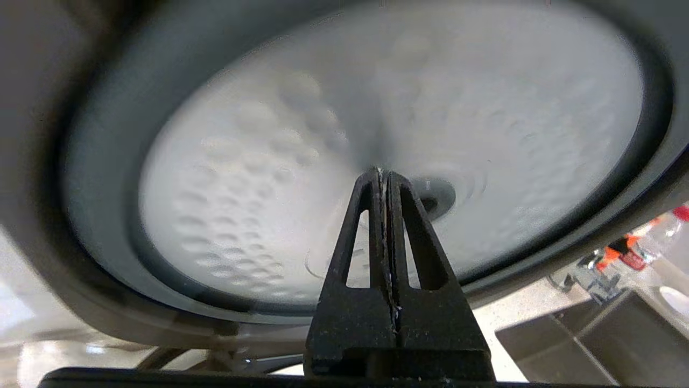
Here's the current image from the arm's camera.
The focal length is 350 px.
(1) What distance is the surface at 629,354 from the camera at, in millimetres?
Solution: 804 millimeters
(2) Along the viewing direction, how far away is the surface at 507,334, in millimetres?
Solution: 558 millimeters
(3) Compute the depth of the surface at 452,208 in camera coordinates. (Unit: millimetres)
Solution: 181 millimeters
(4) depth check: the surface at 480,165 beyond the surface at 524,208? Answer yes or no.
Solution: no
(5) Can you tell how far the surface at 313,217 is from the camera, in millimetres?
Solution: 157 millimeters
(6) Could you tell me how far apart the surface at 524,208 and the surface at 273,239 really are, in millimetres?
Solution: 140 millimeters
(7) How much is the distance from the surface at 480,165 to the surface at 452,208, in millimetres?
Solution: 32 millimeters
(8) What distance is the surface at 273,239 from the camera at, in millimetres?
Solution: 165 millimeters
